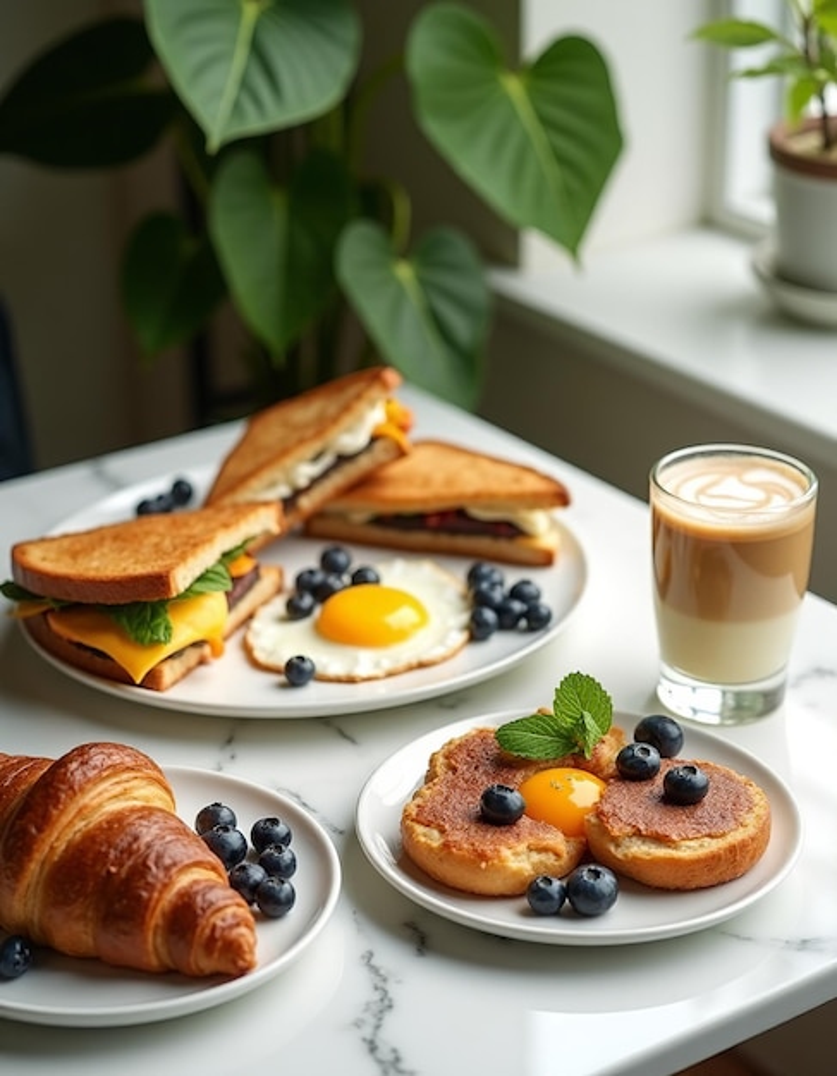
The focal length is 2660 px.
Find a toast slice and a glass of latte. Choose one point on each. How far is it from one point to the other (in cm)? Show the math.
Toast slice: pixel (449, 506), depth ≈ 125.5 cm
Glass of latte: pixel (729, 576), depth ≈ 108.4 cm
Difference in the image plane ≈ 11.6 cm
Depth difference = 125.5 - 108.4 = 17.1 cm
Total distance = sqrt(difference in the image plane^2 + depth difference^2) = sqrt(11.6^2 + 17.1^2) = 20.7 cm
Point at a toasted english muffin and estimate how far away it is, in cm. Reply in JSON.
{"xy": [480, 841], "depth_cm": 98.1}
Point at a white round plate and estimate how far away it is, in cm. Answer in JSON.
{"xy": [318, 696], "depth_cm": 111.0}
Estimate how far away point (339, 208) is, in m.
1.617
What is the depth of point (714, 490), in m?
1.105
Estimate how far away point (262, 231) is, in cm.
159.0
